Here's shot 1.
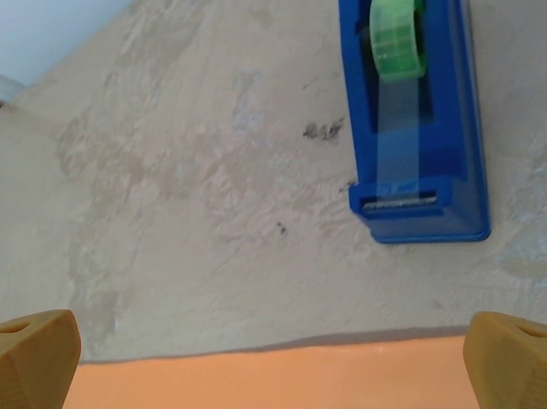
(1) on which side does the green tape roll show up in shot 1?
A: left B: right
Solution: B: right
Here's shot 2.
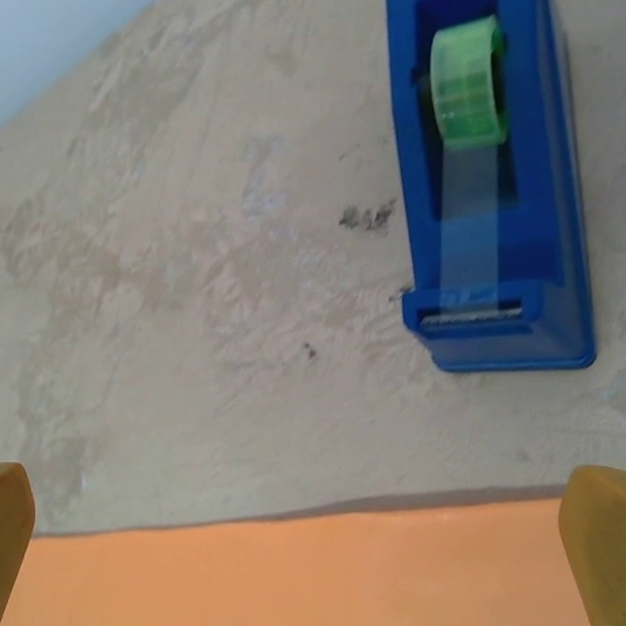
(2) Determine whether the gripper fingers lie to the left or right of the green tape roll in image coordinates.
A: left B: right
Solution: A: left
